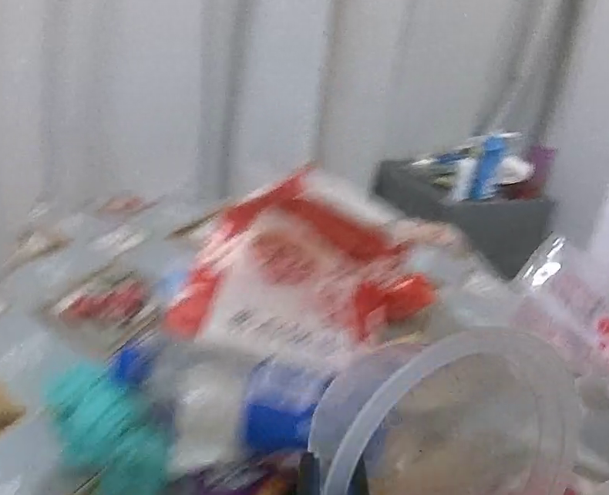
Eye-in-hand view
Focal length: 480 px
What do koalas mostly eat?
Koalas mostly eat eucalyptus leaves.
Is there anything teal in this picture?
Yes, there is a crumpled teal item at the lower left.
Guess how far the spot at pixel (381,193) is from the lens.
roughly 131.0 centimetres
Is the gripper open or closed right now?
I can't tell for sure, because only small dark tips that may belong to the gripper show at the bottom edge.
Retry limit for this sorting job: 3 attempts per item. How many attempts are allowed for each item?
Up to 3 attempts are allowed per item.
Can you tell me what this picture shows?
It is a blurry view of a pile of mixed packaging and plastic items, with a dark grey container behind it and pale, curtain-like folds in the background.
